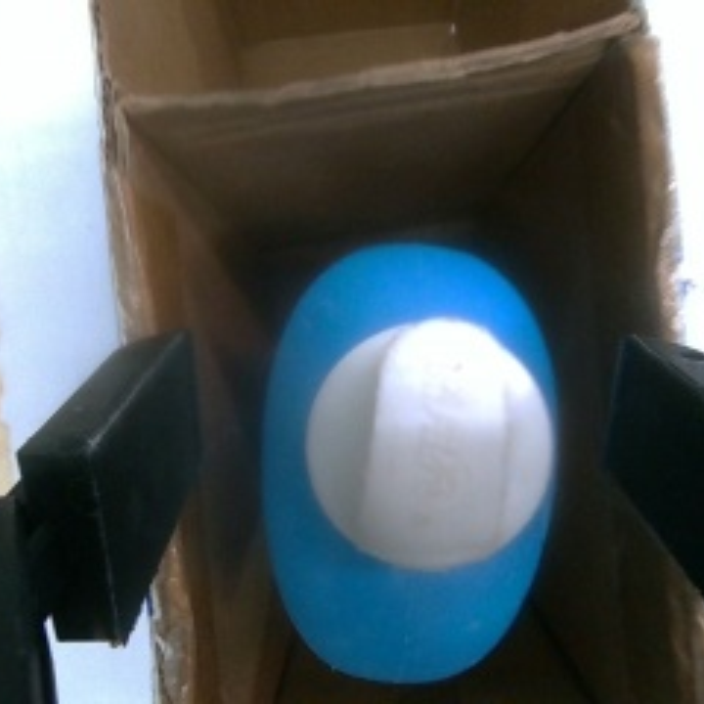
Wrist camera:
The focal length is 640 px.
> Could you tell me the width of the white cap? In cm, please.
3.2 cm.
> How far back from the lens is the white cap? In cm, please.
7.6 cm.
